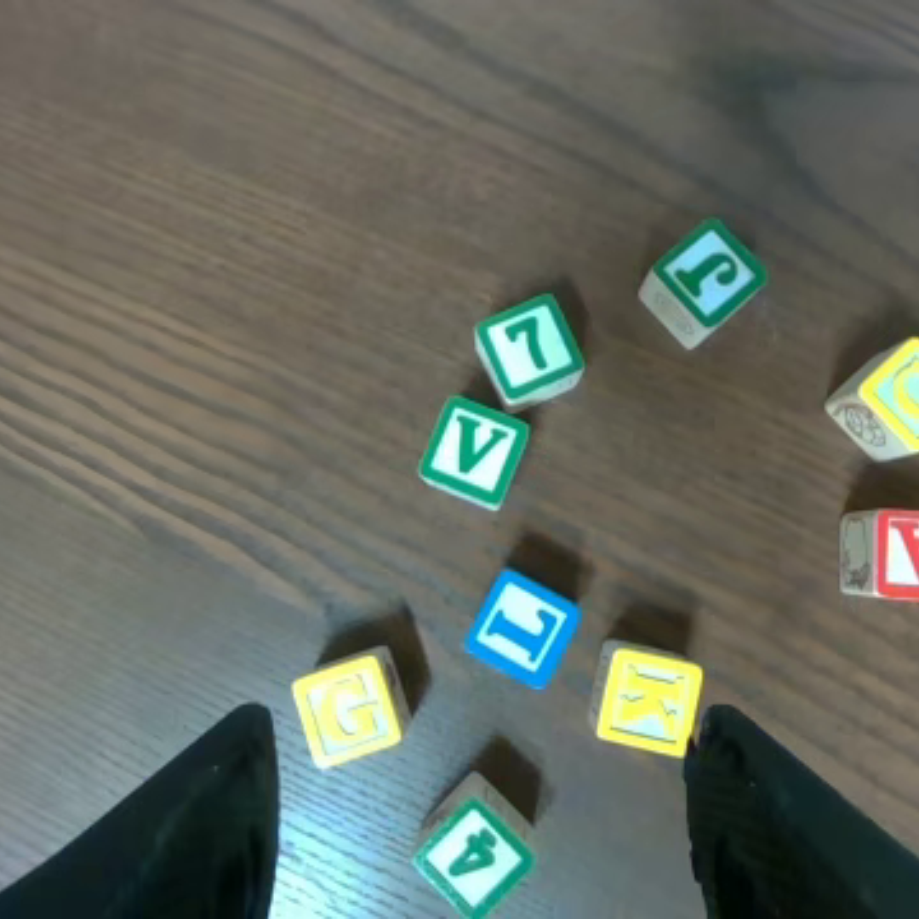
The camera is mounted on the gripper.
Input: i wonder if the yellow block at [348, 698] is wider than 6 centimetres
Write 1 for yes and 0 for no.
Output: 0
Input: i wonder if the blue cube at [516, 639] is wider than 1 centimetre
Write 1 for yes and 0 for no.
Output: 1
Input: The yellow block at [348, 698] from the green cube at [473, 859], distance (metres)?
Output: I'd say 0.065 metres.
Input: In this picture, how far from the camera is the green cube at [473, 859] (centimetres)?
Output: The camera is 26.5 centimetres from the green cube at [473, 859].
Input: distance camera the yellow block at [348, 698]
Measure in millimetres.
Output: 272 millimetres.
